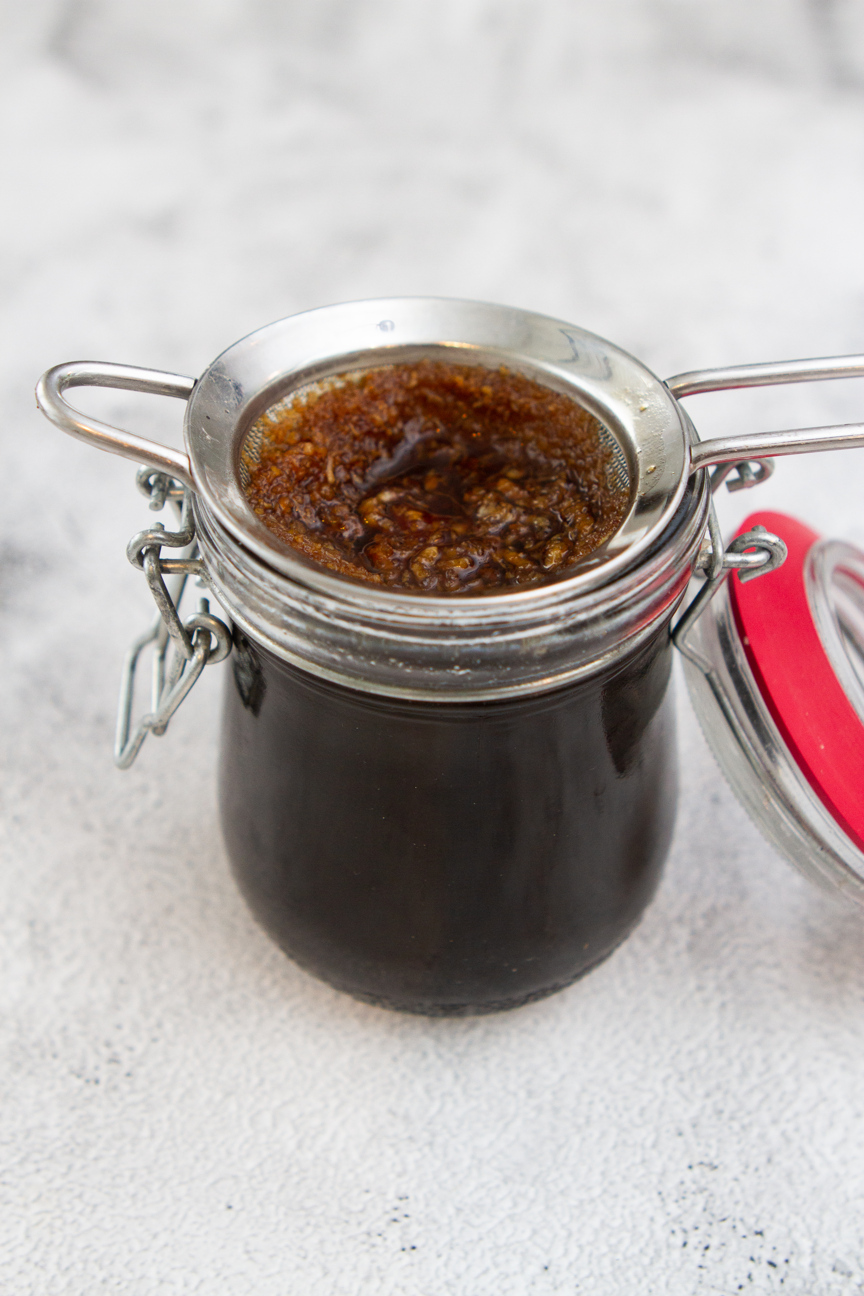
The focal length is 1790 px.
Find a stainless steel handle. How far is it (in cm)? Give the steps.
Pixel: (105, 429)
Edges: (43, 373), (188, 456)
Apparent size = sqrt((188 - 43)**2 + (456 - 373)**2) = 167 px
Actual size ~ 2.6 cm
Distance from the camera = focal length * actual size / apparent size = 1790 * 2.6 / 167 = 27.9 cm
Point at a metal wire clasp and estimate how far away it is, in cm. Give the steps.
Pixel: (169, 624)
Edges: (127, 769), (176, 481)
Apparent size = sqrt((176 - 127)**2 + (769 - 481)**2) = 292 px
Actual size ~ 4.9 cm
Distance from the camera = focal length * actual size / apparent size = 1790 * 4.9 / 292 = 30.0 cm
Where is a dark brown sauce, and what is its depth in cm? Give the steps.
Pixel: (446, 830)
Edges: (224, 830), (671, 826)
Apparent size = sqrt((671 - 224)**2 + (830 - 826)**2) = 447 px
Actual size ~ 7.5 cm
Distance from the camera = focal length * actual size / apparent size = 1790 * 7.5 / 447 = 30.0 cm
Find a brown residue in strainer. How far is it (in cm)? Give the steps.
Pixel: (435, 477)
Edges: (246, 467), (627, 493)
Apparent size = sqrt((627 - 246)**2 + (493 - 467)**2) = 382 px
Actual size ~ 6.5 cm
Distance from the camera = focal length * actual size / apparent size = 1790 * 6.5 / 382 = 30.5 cm
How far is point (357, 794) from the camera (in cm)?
29.0
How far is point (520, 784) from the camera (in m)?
0.288
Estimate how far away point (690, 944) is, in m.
0.352
